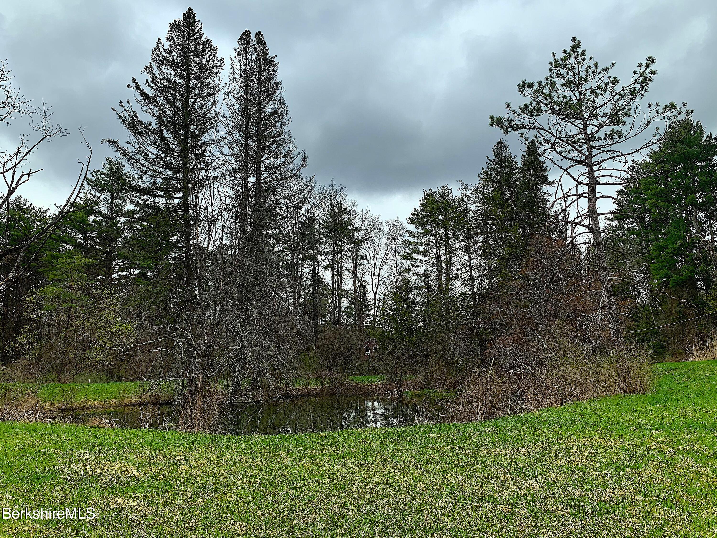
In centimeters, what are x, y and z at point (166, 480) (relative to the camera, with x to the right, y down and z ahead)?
(-241, 266, 498)

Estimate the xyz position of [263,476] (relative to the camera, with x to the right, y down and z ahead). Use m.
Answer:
(-1.26, 2.76, 5.27)

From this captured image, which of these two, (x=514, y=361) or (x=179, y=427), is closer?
(x=179, y=427)

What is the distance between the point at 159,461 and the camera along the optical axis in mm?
5758

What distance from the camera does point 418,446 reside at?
23.7 ft

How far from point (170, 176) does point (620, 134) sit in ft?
58.9

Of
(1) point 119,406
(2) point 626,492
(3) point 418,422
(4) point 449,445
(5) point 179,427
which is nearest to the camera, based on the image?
(2) point 626,492

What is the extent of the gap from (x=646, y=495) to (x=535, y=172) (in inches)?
853

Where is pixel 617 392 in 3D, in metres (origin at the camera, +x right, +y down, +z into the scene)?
(6.35, 3.04, 9.70)

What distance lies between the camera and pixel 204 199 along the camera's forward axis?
36.7 ft

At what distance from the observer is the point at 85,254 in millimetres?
27047

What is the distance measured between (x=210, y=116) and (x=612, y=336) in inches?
718

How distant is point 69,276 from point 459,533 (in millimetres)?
23704

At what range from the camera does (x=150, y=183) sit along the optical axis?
19.1 m

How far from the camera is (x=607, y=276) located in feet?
38.4

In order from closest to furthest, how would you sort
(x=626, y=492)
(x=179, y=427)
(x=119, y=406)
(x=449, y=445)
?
(x=626, y=492) → (x=449, y=445) → (x=179, y=427) → (x=119, y=406)

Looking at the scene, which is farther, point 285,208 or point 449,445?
point 285,208

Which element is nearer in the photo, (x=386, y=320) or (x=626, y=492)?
(x=626, y=492)

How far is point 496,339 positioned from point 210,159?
16564 millimetres

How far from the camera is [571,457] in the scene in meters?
5.30

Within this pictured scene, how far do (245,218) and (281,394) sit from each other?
10.5 meters

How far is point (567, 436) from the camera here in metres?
6.51

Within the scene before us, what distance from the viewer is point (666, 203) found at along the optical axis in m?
23.2
